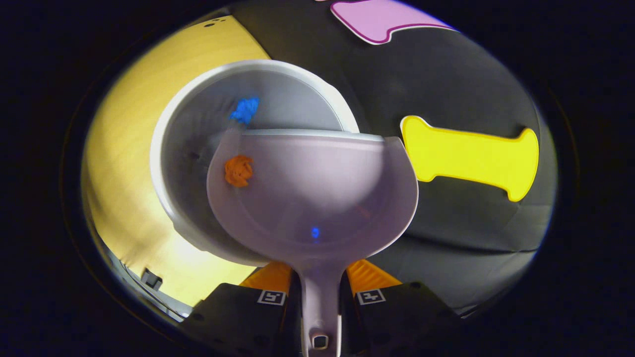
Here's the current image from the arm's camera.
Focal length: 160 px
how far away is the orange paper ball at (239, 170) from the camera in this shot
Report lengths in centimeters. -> About 15.6 cm.
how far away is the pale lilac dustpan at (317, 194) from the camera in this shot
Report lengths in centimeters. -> About 16.8 cm.
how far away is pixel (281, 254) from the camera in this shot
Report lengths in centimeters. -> About 12.2 cm.
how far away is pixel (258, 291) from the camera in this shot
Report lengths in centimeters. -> About 6.5 cm.
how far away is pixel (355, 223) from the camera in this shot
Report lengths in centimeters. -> About 15.8 cm.
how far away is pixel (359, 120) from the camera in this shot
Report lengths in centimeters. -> About 31.4 cm.
